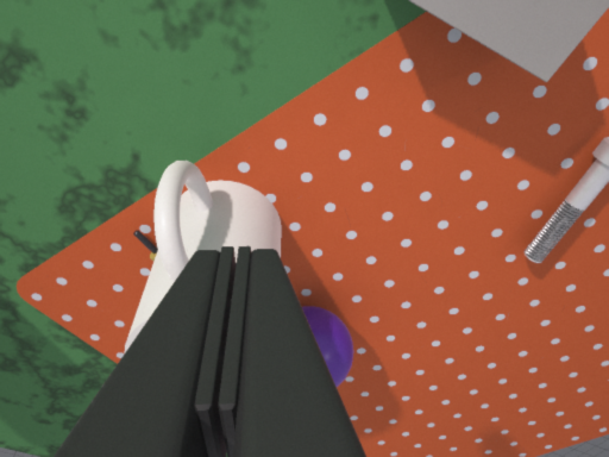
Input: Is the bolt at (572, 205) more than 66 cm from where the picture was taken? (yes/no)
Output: No
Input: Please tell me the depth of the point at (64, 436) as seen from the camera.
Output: Approximately 0.419 m
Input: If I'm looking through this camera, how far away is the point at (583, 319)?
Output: Approximately 0.343 m
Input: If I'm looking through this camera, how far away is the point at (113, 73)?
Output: Approximately 0.230 m
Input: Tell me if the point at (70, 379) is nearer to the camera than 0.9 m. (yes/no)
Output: Yes
